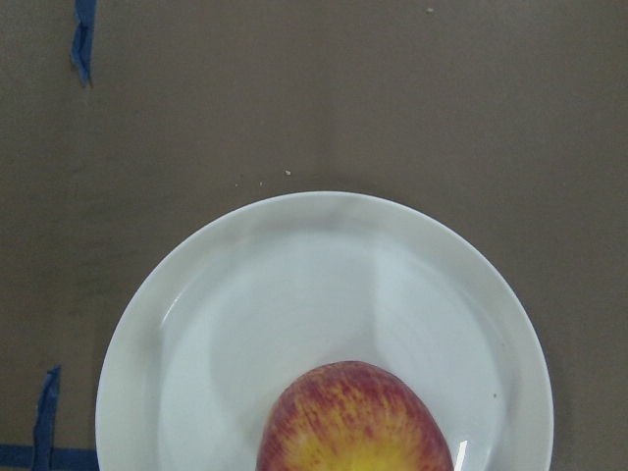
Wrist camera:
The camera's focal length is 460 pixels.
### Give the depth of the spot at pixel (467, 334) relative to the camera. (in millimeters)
196 millimetres

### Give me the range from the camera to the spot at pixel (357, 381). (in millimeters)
158 millimetres

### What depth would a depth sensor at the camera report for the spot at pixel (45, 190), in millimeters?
207 millimetres

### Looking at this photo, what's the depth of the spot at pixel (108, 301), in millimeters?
204 millimetres

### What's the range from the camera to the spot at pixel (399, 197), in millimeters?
208 millimetres

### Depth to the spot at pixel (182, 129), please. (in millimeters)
209 millimetres

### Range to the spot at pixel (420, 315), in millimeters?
198 millimetres

